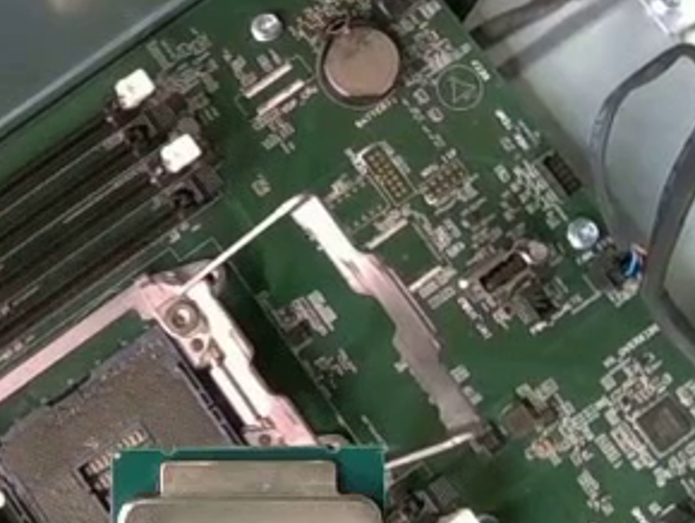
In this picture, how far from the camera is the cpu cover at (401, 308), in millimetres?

Around 258 mm

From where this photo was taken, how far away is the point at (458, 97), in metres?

Around 0.263 m

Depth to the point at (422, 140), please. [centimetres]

Around 26.2 cm

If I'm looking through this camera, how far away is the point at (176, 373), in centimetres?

Around 24.6 cm

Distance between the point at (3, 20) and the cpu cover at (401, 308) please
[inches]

Around 5.0 in

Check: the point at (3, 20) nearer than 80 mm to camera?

Nope

